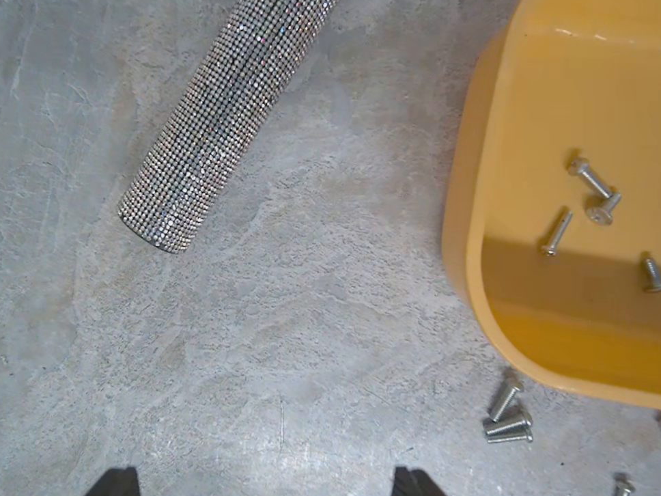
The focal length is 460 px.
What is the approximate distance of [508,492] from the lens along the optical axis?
26.7 cm

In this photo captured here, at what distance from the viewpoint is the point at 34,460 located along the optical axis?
23.8 cm

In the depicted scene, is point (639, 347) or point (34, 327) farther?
point (639, 347)

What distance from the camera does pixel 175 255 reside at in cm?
23.2

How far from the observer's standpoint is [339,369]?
0.818 ft

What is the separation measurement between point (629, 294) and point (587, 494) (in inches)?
4.06

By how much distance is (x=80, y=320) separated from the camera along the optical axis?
23.1 cm

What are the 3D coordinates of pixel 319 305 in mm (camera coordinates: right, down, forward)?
(-8, 28, 244)

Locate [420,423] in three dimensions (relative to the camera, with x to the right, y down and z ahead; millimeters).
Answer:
(45, 87, 257)

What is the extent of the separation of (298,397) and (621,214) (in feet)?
0.607

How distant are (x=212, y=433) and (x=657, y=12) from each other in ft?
0.940

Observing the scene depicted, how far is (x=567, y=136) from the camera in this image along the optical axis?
0.792ft

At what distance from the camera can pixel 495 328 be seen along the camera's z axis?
18.6 centimetres

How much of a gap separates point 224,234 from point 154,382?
0.084 meters

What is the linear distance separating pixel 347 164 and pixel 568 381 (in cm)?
12.7

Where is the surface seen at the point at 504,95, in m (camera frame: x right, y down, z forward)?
(0.062, -0.052, 0.176)

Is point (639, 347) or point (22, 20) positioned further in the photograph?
point (639, 347)

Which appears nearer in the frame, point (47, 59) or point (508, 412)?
point (47, 59)

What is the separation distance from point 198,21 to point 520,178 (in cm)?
17.7

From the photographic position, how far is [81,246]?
0.226m

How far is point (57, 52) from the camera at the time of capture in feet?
0.697
